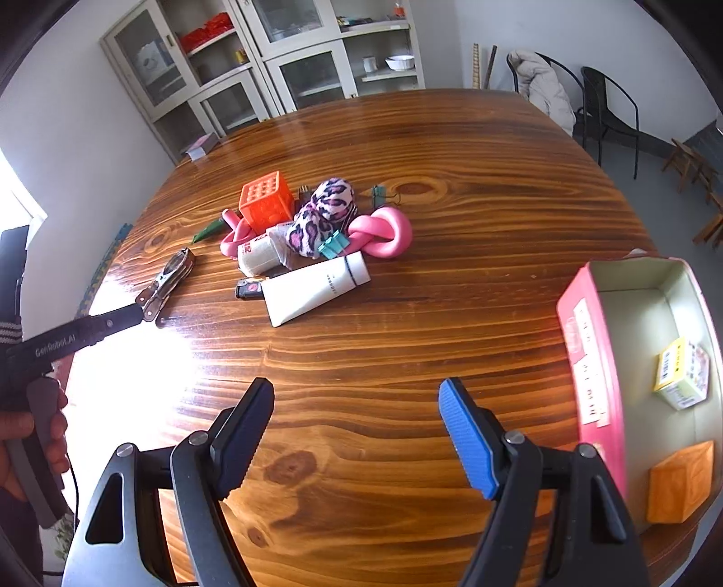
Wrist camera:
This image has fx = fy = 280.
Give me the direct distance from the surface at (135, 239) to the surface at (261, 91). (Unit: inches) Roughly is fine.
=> Approximately 49 inches.
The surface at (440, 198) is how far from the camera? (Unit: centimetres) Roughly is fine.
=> About 29 centimetres from the camera.
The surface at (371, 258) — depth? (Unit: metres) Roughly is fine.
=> Close to 0.27 metres.
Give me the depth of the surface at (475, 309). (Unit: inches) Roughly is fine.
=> 9 inches or so.
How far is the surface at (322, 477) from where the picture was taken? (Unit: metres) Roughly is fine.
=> About 0.18 metres.
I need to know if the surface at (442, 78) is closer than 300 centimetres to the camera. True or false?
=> True
